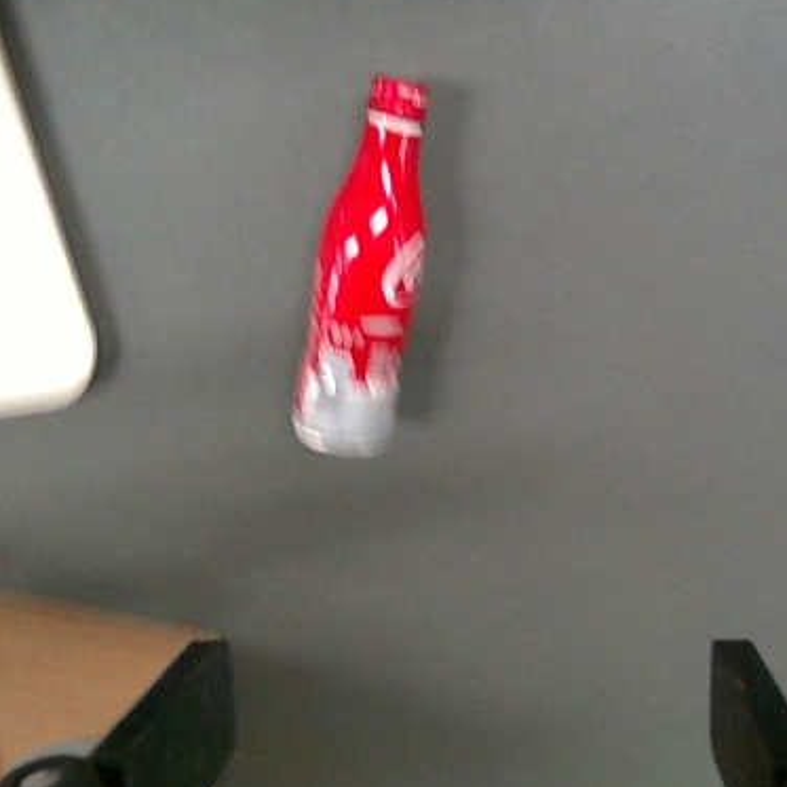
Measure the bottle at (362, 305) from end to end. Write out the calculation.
Real size ≈ 19.2 cm
Opposite edges: (334, 456), (404, 79)
Size in the image = sqrt((404 - 334)^2 + (456 - 79)^2) = 383 px
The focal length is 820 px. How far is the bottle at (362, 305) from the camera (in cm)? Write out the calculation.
Distance from the camera = focal length * real size / size in the image = 820 * 19.2 / 383 = 41.1 cm
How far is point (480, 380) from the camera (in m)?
0.455
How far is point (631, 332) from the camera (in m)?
0.445
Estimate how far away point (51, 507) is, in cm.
47.7
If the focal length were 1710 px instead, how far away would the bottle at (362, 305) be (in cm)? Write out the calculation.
Distance from the camera = focal length * real size / size in the image = 1710 * 19.2 / 383 = 85.7 cm
